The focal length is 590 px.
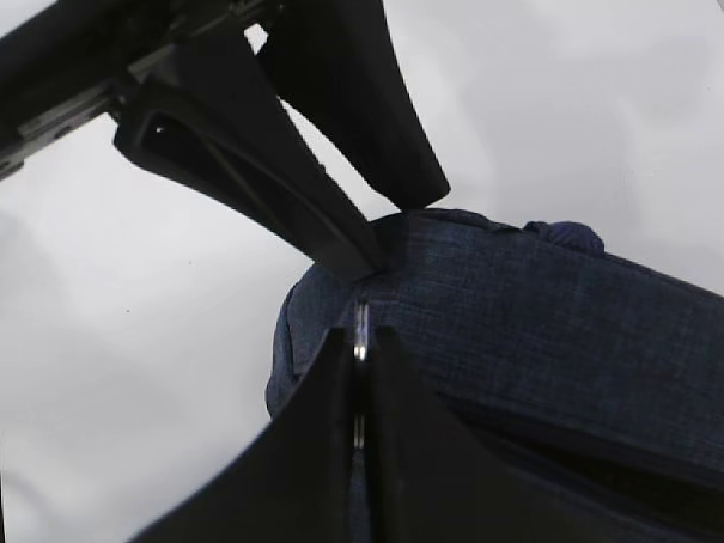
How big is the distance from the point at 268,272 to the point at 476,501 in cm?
33.5

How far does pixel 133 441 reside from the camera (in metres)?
0.357

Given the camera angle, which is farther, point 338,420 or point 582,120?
point 582,120

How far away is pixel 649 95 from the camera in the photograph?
44.8cm

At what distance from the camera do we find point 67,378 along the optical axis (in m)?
0.368

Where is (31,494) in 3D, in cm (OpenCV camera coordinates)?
(-19.0, 12.8, 34.7)

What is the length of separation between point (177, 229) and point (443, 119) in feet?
0.682

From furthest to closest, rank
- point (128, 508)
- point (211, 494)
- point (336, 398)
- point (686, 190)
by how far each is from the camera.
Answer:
point (686, 190) → point (128, 508) → point (336, 398) → point (211, 494)

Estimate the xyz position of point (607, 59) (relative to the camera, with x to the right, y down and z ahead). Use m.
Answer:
(0.193, -0.167, 0.458)

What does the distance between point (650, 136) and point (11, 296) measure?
459 millimetres

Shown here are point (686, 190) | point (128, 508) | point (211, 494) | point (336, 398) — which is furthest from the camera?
point (686, 190)

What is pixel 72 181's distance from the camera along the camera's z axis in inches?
16.13

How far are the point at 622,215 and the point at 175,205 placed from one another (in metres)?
0.313

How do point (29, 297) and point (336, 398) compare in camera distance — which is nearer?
point (336, 398)

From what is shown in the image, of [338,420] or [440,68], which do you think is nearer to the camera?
[338,420]

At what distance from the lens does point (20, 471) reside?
13.81 inches

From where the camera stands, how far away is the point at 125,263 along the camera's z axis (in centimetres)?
39.2

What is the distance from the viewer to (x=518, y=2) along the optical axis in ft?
1.555

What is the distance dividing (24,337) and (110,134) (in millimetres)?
151

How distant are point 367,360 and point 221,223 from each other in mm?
317

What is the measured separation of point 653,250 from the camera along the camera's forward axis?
0.407 m

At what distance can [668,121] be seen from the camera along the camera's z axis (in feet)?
1.445

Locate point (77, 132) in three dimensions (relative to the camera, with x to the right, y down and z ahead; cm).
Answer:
(-20.4, -10.0, 42.2)
